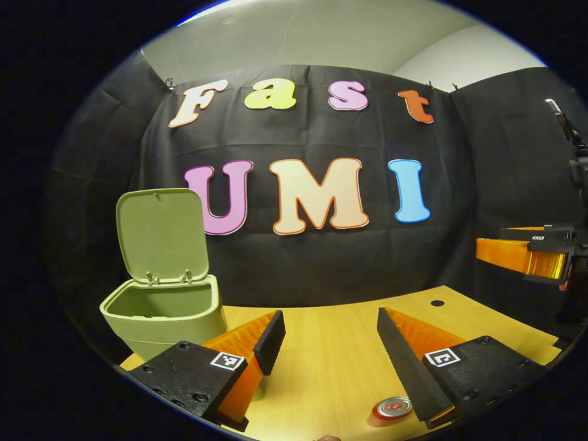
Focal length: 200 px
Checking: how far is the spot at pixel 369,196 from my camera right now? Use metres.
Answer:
0.664m
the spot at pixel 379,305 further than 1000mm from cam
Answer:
no
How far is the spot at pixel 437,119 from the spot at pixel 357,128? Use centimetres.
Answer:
45.0cm
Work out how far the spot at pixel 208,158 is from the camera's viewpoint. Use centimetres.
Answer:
68.7cm
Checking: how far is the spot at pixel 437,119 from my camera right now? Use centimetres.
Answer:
63.2cm
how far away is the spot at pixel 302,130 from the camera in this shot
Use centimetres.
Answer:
67.8cm
